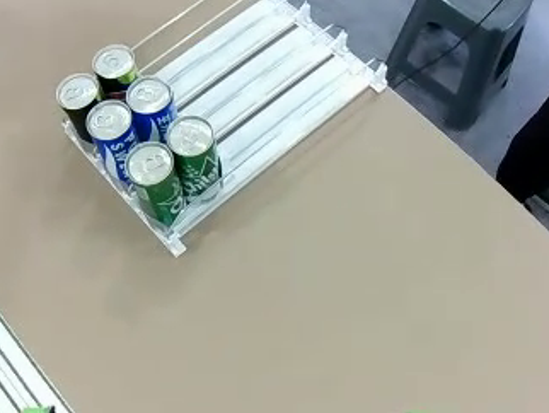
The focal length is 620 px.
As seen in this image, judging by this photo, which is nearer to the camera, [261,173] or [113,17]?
[261,173]

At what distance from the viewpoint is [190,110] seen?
2.701 ft

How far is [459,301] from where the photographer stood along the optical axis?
2.378 ft

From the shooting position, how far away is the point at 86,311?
2.336 feet

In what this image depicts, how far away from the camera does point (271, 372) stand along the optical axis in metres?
0.687

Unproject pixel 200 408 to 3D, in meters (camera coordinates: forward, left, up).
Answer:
(0.668, 0.082, -0.229)

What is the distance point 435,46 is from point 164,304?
4.653 feet

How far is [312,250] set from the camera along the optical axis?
747 mm

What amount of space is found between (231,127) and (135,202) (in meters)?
0.163

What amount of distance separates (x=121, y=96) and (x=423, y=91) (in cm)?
133.3

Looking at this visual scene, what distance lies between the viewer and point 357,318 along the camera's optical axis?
2.343 ft

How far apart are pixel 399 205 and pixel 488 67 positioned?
103.5 cm

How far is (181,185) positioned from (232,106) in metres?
0.168

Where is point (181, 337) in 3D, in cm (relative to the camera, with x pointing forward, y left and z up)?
(70.2, 10.8, -15.3)

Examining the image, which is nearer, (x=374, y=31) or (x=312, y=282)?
(x=312, y=282)

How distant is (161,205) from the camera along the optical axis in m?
0.682

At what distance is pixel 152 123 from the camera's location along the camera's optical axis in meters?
0.682

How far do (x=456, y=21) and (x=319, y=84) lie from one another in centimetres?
90.3

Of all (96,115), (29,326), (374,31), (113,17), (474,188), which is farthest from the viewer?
(374,31)

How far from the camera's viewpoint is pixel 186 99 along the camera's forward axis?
83.0cm

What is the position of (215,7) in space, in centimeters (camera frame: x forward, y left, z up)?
(90.2, 8.5, 30.4)

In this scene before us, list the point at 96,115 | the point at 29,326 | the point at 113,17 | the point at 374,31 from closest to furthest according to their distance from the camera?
the point at 96,115 → the point at 29,326 → the point at 113,17 → the point at 374,31

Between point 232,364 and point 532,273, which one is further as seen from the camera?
point 532,273
